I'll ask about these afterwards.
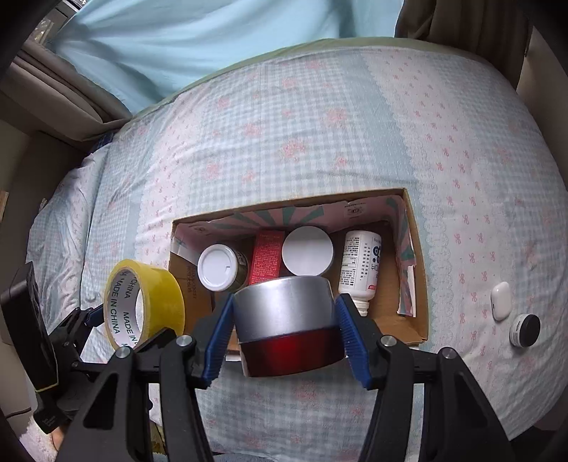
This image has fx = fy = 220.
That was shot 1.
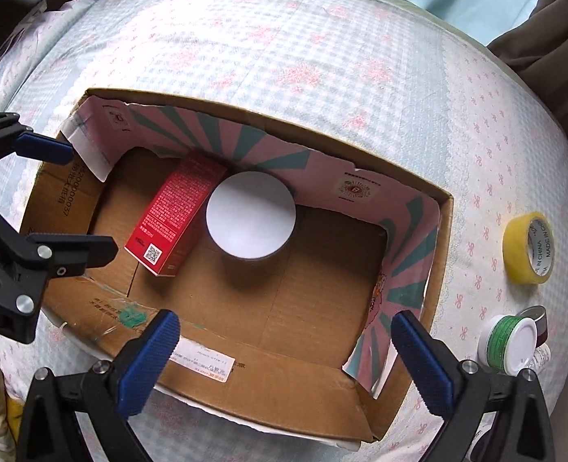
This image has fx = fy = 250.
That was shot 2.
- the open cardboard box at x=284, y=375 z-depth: 15.9 centimetres.
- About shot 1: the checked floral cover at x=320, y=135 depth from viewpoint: 34.9 centimetres.
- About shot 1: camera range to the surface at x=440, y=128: 28.3 centimetres.
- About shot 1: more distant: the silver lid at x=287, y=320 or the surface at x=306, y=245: The surface at x=306, y=245.
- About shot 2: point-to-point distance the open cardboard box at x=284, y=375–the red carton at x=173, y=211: 15.0 centimetres.
